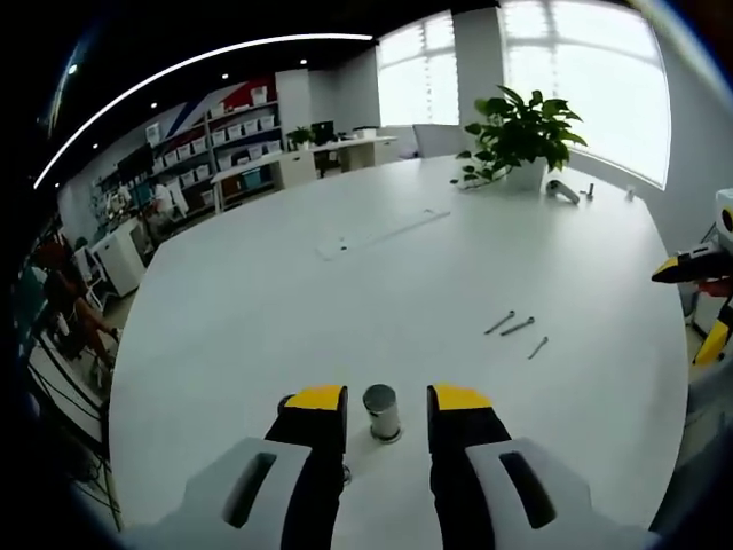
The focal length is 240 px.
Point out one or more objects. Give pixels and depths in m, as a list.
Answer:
- long white power strip [378,232]: 0.449 m
- green leafy plant [514,133]: 0.582 m

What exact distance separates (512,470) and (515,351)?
7.77 inches

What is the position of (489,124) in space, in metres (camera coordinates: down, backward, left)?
(-0.557, -0.675, -0.376)

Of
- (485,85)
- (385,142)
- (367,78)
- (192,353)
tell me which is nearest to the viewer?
(192,353)

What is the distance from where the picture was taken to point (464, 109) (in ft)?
7.430

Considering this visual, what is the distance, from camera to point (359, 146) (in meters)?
3.081

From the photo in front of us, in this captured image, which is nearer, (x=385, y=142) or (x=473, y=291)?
(x=473, y=291)

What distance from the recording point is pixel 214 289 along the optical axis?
34.2 cm

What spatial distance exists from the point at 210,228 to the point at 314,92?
5.397 m

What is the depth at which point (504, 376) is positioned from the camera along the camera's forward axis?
197mm

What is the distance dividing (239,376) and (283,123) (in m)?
5.443

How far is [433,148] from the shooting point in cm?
121.3

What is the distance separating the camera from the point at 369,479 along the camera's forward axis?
0.136 metres

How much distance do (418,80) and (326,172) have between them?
6.968 ft

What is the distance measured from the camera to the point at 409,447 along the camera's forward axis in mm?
156

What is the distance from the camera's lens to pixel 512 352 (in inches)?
8.56

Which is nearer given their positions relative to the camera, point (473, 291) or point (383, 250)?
point (473, 291)

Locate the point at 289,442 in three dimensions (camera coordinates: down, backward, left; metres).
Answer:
(0.051, -0.061, 0.030)
